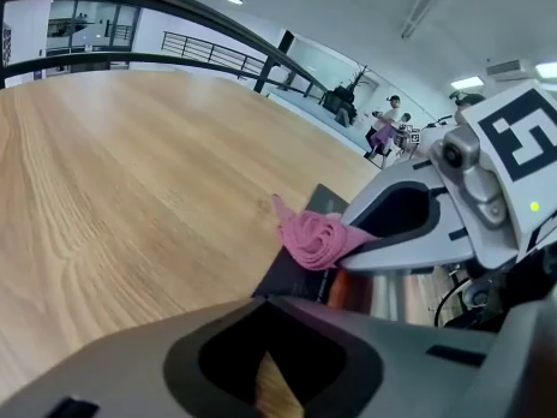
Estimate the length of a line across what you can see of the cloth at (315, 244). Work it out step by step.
True size ≈ 4.4 cm
Edges: (308, 269), (326, 214)
Size in the image = √((326 - 308)² + (269 - 214)²) = 58 px
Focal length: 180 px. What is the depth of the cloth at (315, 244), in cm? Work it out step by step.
Distance = focal length · true size / size in the image = 180 · 4.4 / 58 = 13.7 cm
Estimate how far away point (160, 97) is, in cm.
28.4
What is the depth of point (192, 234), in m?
0.127
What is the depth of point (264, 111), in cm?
49.2
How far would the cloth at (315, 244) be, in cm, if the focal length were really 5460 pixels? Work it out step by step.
Distance = focal length · true size / size in the image = 5460 · 4.4 / 58 = 414.2 cm
